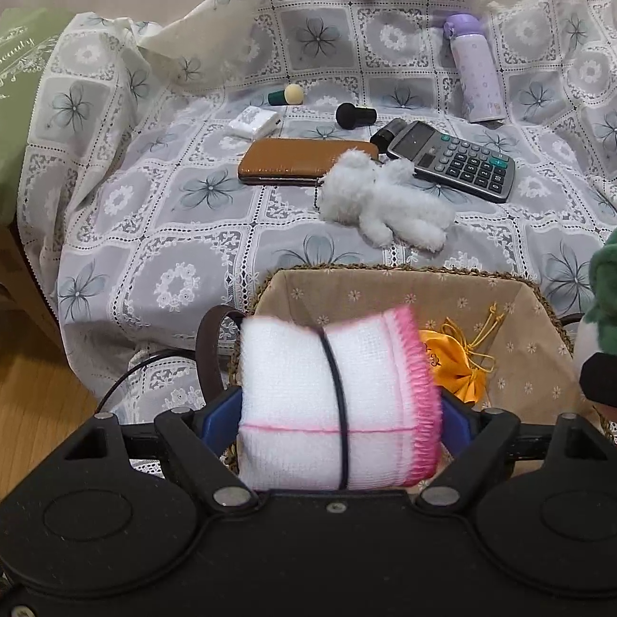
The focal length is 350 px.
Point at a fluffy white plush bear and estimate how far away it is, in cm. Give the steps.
Pixel: (362, 193)
Endpoints: (329, 171), (445, 230)
Apparent size = √((445 - 329)² + (230 - 171)²) = 130 px
True size ≈ 10.8 cm
Depth = focal length · true size / apparent size = 350 · 10.8 / 130 = 29.1 cm
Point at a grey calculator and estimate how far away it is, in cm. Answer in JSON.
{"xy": [444, 159], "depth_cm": 37.1}
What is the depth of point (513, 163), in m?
0.38
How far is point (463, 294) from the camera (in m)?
0.29
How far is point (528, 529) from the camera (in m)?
0.05
